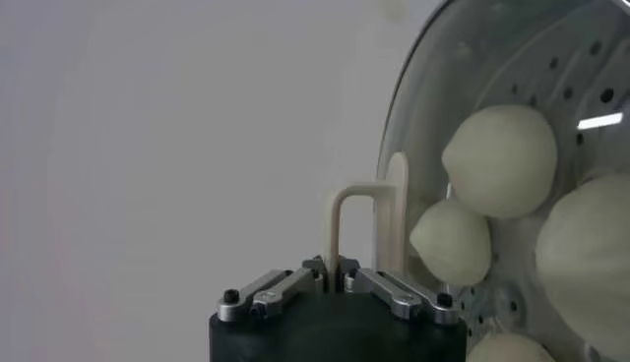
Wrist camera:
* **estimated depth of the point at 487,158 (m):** 0.194
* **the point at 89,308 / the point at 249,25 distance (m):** 0.517
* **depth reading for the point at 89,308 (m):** 0.506
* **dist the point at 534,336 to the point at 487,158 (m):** 0.127
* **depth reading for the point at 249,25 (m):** 0.518
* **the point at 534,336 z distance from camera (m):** 0.215
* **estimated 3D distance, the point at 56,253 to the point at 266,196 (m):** 0.340
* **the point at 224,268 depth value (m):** 0.519
